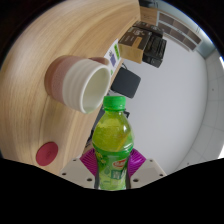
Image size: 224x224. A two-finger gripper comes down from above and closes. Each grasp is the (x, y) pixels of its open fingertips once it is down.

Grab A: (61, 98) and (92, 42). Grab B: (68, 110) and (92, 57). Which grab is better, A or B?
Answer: B

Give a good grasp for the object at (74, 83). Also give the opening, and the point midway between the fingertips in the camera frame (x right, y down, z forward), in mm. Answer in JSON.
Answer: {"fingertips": [[71, 110], [94, 57]], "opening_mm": 90, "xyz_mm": [-46, -42, 119]}

